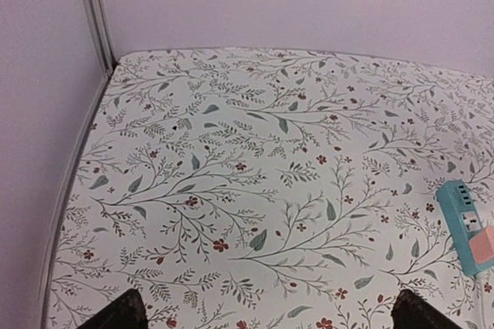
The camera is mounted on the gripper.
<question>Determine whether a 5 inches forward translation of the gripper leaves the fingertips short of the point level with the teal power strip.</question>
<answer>Yes</answer>
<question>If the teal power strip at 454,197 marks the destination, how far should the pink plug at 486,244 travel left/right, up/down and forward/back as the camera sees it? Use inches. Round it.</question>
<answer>0 inches to the left, 2 inches up and 3 inches forward</answer>
